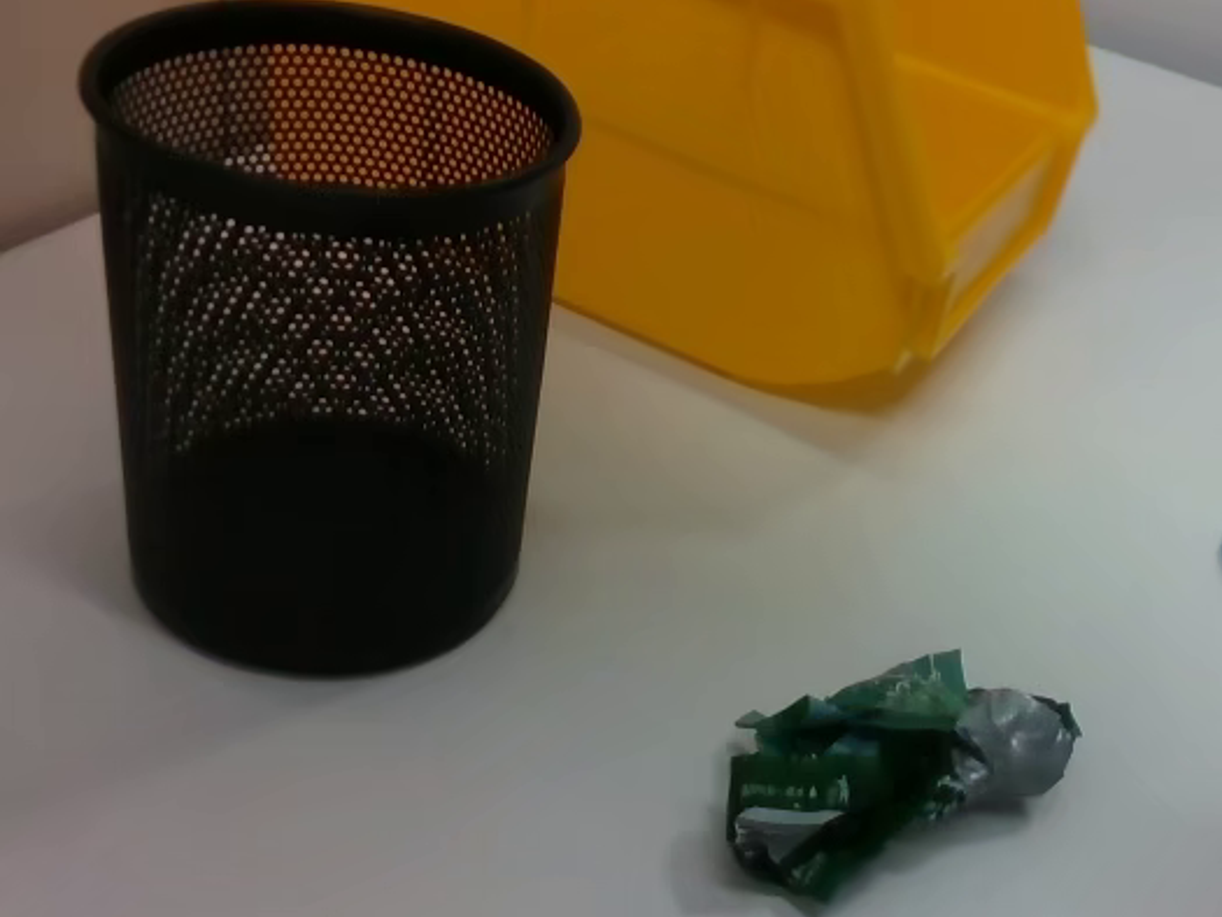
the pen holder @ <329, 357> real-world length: 13.0 cm
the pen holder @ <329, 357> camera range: 23.8 cm
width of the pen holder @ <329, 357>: 7.5 cm
